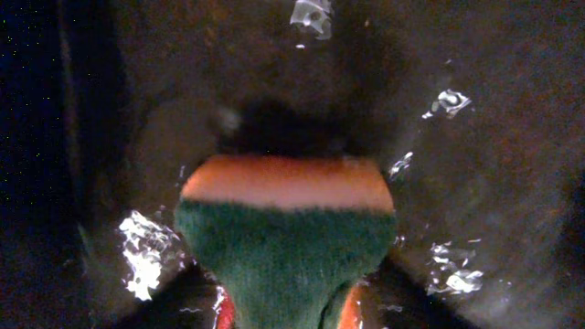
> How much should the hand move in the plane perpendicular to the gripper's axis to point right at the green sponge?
left: 0.1cm, up: 2.0cm
